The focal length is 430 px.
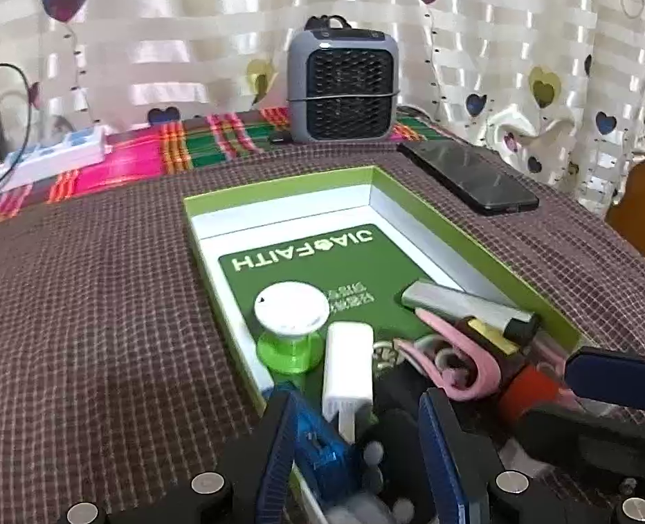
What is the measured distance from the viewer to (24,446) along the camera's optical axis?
0.16m

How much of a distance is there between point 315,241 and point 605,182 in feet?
2.65

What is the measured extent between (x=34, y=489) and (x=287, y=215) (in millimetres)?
242

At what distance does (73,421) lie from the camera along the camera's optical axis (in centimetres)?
17.3

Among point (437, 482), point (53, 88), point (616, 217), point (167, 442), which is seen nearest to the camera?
point (437, 482)

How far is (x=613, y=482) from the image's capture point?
0.250 feet

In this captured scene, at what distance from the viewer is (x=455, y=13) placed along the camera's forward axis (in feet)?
1.84

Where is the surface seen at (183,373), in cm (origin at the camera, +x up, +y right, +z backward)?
(-5.5, -7.1, -20.2)

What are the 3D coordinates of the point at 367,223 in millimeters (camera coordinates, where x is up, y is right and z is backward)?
(29, 33, -317)

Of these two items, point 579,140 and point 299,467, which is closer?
point 299,467

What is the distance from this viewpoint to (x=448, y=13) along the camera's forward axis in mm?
560

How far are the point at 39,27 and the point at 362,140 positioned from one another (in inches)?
17.21

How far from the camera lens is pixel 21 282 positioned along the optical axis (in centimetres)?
25.7

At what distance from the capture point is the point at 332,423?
15.6cm

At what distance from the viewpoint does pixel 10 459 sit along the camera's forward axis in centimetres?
14.8

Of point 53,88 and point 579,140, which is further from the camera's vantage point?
point 579,140

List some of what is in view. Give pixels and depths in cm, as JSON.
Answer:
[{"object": "checked cloth", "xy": [45, 375], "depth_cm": 19.2}, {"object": "green box", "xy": [497, 270], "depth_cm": 22.4}]

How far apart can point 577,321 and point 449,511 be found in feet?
0.71
